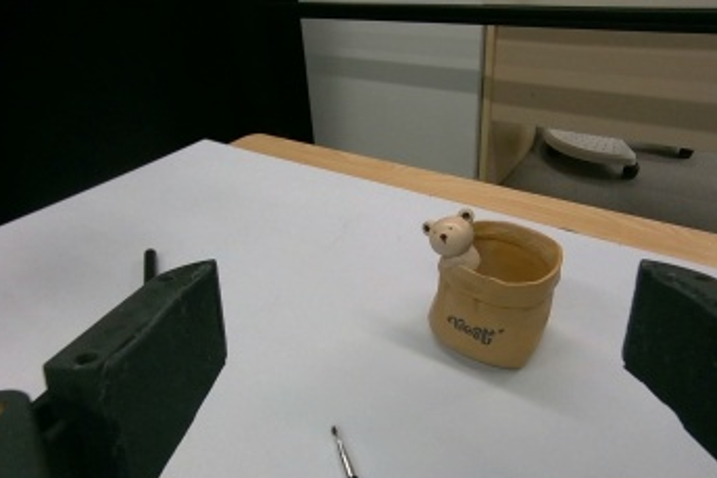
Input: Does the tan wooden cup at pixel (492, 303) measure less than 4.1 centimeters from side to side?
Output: no
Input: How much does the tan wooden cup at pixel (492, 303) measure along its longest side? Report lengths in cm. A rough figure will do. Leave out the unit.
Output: 10
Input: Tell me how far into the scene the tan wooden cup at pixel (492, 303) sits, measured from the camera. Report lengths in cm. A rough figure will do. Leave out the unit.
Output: 28
